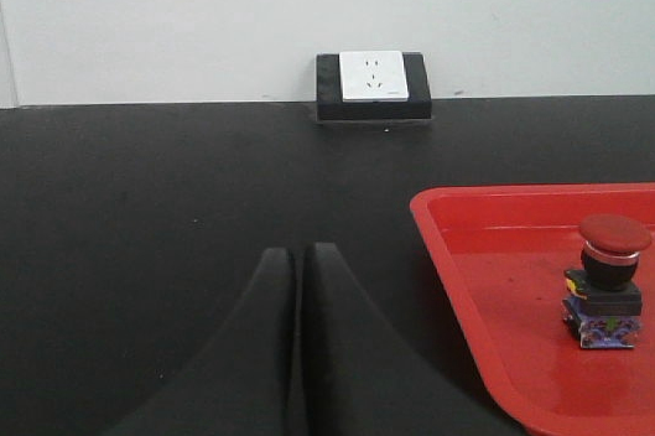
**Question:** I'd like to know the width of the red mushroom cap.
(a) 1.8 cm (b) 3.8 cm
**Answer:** b

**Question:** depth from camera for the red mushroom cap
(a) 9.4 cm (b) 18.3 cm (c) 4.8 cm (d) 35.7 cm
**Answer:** d

